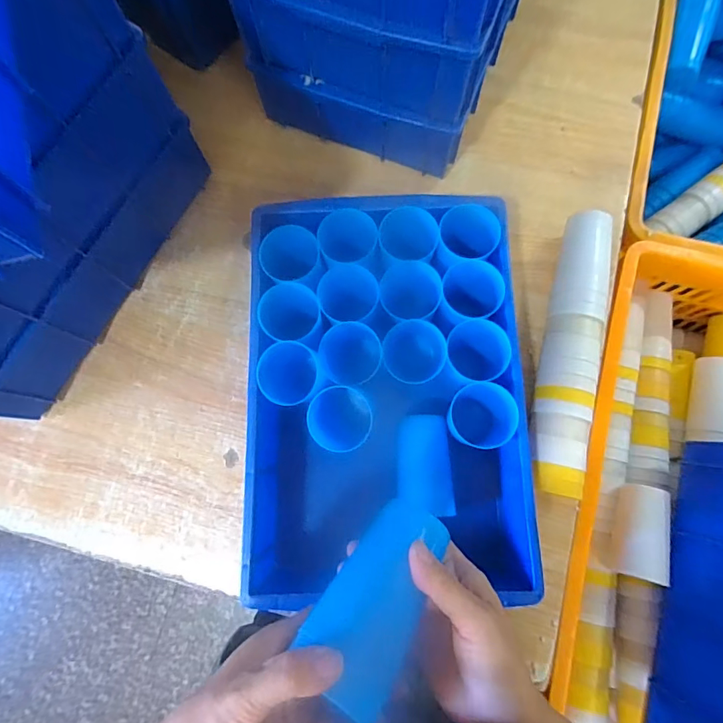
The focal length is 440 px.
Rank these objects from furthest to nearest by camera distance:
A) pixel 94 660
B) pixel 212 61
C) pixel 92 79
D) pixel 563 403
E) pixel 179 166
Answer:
pixel 94 660 > pixel 212 61 > pixel 179 166 > pixel 563 403 > pixel 92 79

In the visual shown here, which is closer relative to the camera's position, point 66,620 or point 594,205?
point 594,205

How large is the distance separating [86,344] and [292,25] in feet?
1.43

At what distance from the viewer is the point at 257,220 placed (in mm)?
481

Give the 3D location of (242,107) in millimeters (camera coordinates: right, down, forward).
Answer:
(-180, -383, 669)

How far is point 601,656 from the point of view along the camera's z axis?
53.2 cm

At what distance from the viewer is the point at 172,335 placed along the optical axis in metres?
0.56

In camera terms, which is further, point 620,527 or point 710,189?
point 710,189

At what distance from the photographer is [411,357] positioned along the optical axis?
442 mm

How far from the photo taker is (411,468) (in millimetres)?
445

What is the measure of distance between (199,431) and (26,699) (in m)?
1.25

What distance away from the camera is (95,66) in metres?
0.40

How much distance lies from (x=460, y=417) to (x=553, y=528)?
0.658 feet

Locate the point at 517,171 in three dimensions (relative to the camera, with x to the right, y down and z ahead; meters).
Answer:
(0.213, -0.261, 0.606)

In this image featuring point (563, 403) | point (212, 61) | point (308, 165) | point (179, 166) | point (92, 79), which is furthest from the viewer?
point (212, 61)

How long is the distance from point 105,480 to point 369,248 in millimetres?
405

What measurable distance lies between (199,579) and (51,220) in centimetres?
40.1

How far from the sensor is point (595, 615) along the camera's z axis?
541 mm

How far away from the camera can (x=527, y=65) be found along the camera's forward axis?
2.114 feet

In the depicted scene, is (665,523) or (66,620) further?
(66,620)

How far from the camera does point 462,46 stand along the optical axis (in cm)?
40.6

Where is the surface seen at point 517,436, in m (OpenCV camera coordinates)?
(0.149, 0.072, 0.423)

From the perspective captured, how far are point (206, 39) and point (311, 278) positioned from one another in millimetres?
457
